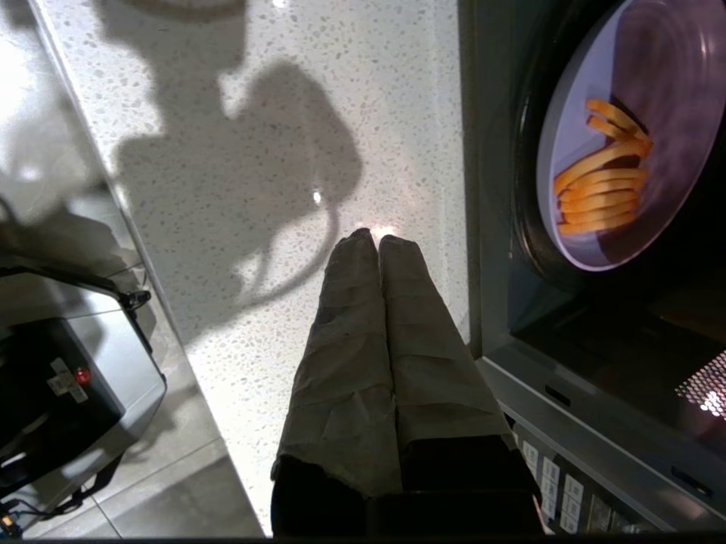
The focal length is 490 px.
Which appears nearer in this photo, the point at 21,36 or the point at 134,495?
the point at 21,36

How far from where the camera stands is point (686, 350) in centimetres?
37.8

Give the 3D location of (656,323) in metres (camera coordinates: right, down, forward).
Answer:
(0.230, 0.041, 0.405)

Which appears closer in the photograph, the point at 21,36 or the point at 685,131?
the point at 685,131

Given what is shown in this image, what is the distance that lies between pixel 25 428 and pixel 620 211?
101.4cm

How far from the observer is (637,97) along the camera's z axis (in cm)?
37.2

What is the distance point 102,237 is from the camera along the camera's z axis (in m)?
1.012

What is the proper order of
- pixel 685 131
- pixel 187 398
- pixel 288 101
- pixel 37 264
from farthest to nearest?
1. pixel 187 398
2. pixel 37 264
3. pixel 685 131
4. pixel 288 101

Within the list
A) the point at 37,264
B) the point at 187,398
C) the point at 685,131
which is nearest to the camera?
the point at 685,131

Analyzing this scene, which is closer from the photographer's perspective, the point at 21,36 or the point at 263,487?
the point at 263,487

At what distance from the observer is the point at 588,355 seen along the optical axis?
15.27 inches

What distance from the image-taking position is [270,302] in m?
0.354

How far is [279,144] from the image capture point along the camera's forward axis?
1.044 ft

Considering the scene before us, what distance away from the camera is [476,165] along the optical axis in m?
0.410

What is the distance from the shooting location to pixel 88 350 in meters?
0.867

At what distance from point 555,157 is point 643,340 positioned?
165 millimetres

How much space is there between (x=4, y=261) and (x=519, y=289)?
2.683 feet

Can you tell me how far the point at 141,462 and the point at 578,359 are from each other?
119.5cm

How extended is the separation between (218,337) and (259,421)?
3.44 inches

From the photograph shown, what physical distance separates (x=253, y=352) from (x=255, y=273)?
0.063 m

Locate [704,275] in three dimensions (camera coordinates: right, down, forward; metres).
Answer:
(0.288, 0.003, 0.438)

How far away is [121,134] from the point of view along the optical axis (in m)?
0.265

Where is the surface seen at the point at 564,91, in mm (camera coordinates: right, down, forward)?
(117, -105, 298)
